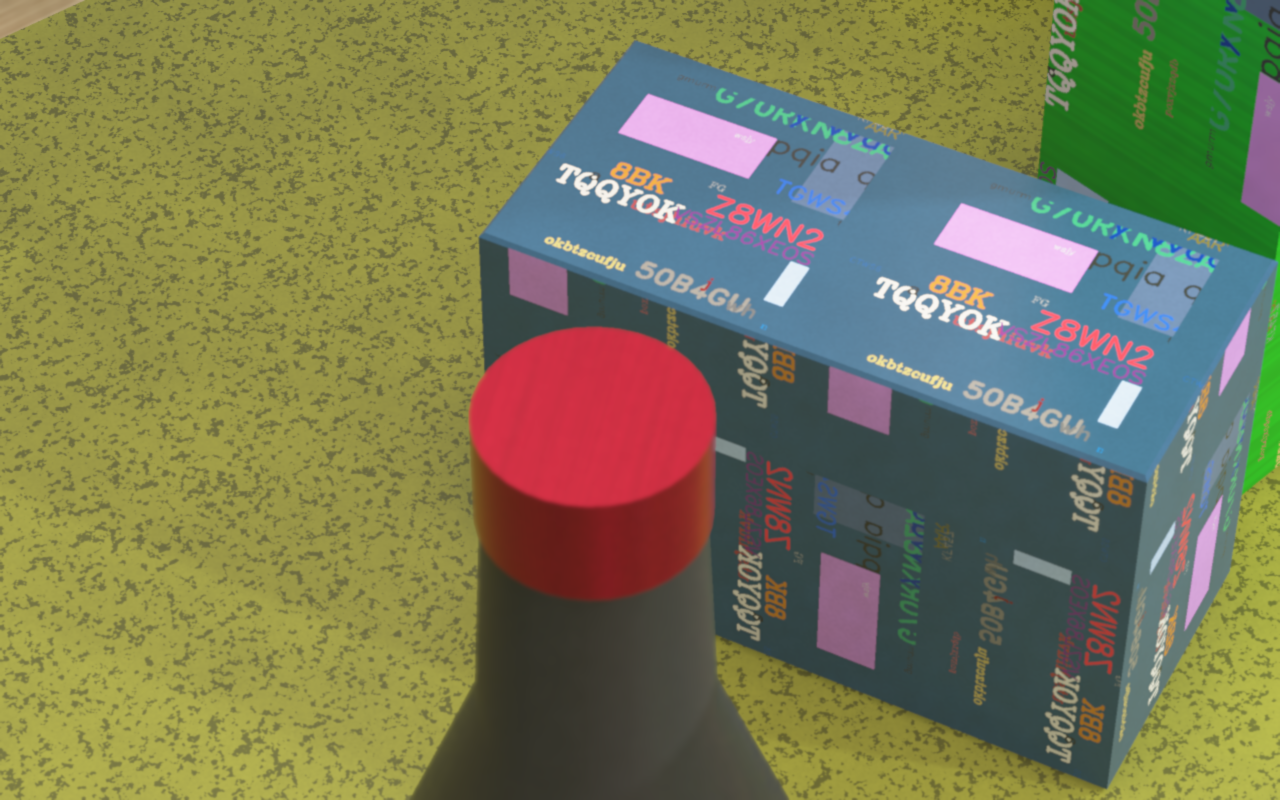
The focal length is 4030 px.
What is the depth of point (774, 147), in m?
0.74
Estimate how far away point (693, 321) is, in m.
0.71
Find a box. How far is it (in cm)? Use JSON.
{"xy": [912, 395], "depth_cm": 69.5}
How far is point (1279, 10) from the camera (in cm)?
70.7
